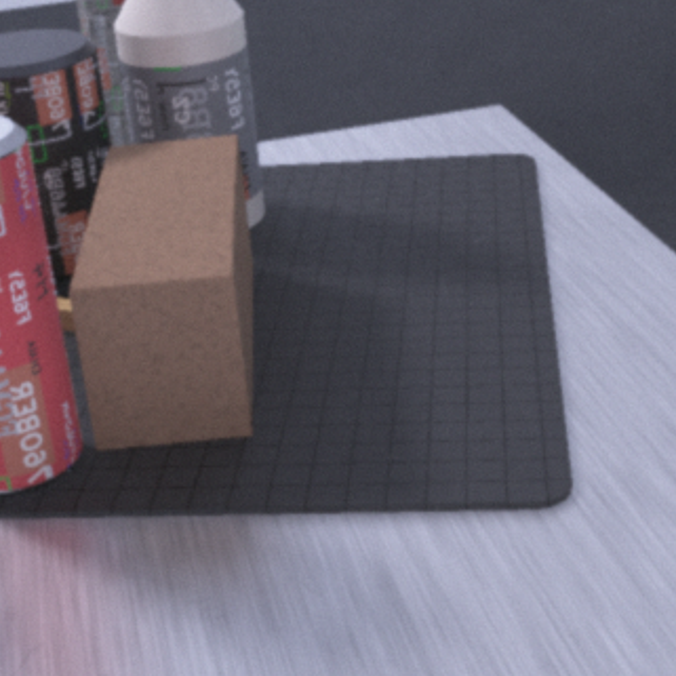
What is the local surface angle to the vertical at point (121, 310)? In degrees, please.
0 deg
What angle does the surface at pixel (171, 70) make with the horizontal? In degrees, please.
90 deg
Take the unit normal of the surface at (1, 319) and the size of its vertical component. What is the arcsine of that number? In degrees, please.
0 deg
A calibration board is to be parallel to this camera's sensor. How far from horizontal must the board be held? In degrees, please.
63 deg
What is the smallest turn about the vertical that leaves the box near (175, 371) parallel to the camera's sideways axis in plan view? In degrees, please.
87 deg
